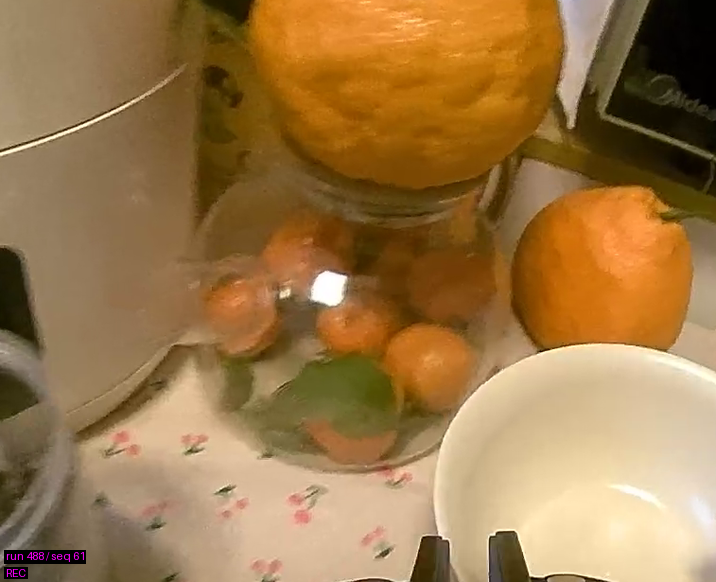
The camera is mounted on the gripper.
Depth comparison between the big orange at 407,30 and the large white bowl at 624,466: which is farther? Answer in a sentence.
As for the big orange at 407,30 and the large white bowl at 624,466, the farther away is the large white bowl.

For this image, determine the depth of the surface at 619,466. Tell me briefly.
The surface at 619,466 is at a depth of 20.2 cm.

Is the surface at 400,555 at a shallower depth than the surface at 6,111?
No

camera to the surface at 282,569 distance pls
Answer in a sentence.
The distance from the camera to the surface at 282,569 is 24.4 cm.

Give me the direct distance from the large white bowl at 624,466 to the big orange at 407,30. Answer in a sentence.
The big orange at 407,30 lies at a distance from the large white bowl at 624,466 of about 14.3 cm.

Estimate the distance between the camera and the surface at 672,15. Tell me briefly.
The surface at 672,15 is at a depth of 28.8 cm.

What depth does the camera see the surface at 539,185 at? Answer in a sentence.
The surface at 539,185 has a depth from the camera of 40.8 cm.

